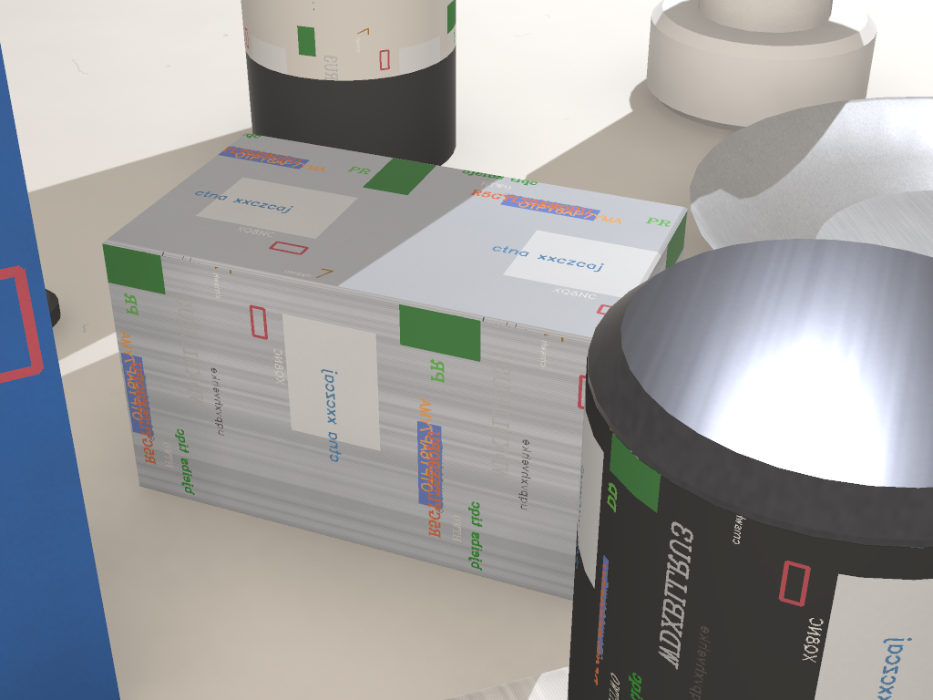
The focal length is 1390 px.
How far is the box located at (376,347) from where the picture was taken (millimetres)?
297 millimetres
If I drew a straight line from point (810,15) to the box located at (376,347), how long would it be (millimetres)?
303 millimetres
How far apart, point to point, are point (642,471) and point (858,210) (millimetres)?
333 millimetres
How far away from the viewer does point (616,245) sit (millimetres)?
309 millimetres
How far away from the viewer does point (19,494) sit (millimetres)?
250 millimetres
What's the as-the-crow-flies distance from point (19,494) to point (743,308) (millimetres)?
138 millimetres
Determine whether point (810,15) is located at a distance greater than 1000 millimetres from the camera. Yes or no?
no
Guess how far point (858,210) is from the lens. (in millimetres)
471 millimetres
